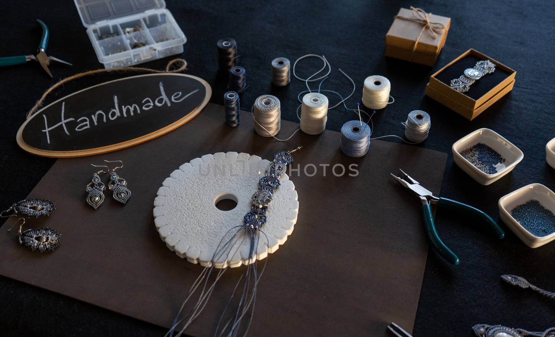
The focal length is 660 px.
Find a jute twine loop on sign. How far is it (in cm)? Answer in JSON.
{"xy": [108, 70], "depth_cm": 78.4}
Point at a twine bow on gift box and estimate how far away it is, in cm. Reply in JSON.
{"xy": [425, 24], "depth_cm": 78.1}
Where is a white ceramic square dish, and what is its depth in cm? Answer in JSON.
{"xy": [494, 144], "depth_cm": 67.8}
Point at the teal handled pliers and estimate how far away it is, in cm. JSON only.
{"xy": [449, 204], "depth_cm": 63.3}
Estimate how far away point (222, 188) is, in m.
0.643
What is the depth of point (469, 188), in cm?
65.8
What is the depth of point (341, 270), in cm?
60.3
